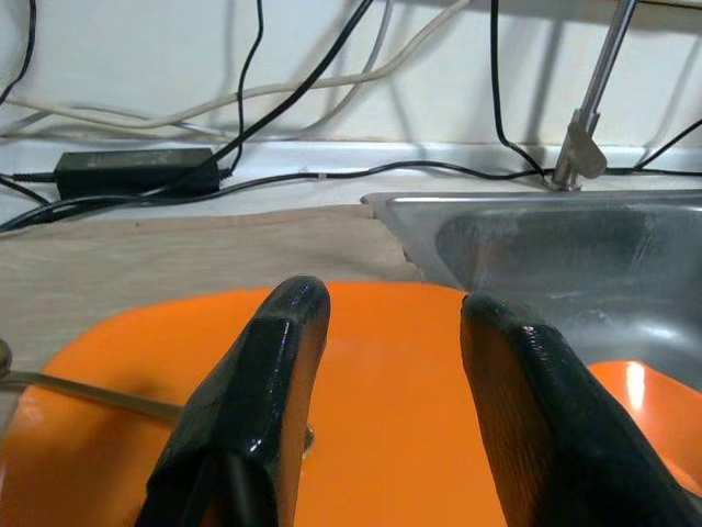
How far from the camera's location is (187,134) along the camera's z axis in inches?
17.07

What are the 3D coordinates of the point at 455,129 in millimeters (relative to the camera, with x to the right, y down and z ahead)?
(120, -164, 531)

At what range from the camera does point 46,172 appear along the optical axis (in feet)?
1.264

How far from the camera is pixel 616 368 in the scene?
0.460 m

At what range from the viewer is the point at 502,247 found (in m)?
0.490

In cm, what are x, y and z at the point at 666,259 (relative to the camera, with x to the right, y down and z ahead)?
(39.6, -0.9, 56.4)

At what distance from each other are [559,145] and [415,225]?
296 millimetres

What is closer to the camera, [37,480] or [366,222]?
[37,480]

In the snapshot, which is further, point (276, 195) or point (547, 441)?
point (276, 195)

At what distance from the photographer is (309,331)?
83 millimetres

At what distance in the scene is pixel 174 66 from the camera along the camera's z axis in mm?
409

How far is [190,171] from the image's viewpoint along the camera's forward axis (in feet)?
1.332

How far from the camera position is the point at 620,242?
53.8cm

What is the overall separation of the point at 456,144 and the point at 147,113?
341 millimetres

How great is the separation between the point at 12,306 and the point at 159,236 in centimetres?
10.8

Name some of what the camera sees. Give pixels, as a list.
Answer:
- orange plate (384, 439)

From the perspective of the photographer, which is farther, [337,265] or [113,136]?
[113,136]

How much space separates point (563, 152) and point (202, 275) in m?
0.422
